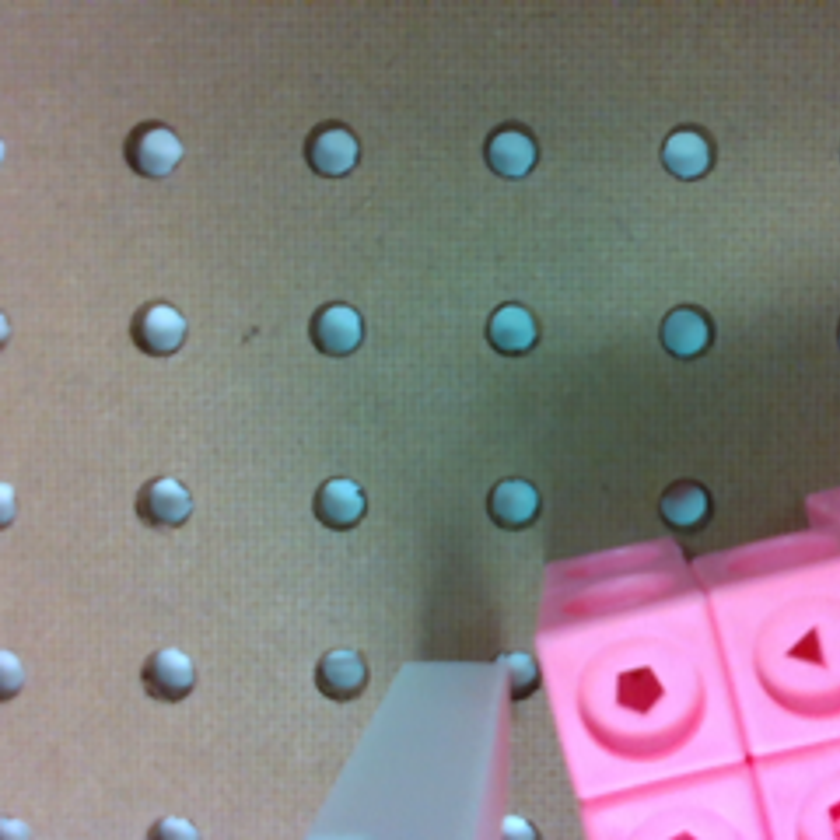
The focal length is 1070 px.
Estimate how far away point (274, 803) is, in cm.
15.9
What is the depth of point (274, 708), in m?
0.158
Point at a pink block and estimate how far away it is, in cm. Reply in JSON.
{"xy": [799, 603], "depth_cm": 11.8}
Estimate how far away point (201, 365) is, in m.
0.155
